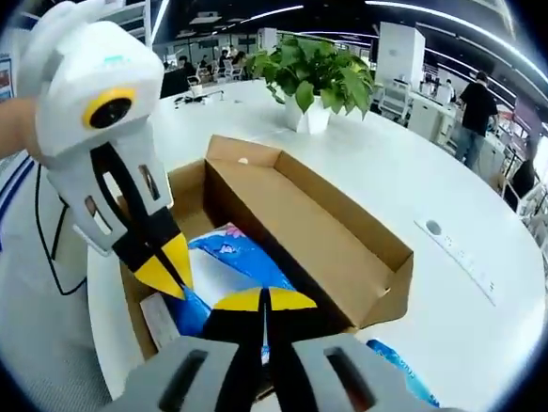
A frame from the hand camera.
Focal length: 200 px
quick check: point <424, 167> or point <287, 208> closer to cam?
point <287, 208>
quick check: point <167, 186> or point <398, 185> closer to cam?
point <167, 186>
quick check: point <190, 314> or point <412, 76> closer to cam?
point <190, 314>
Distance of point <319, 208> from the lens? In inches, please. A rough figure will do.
12
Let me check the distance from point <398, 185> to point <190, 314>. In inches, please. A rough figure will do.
18
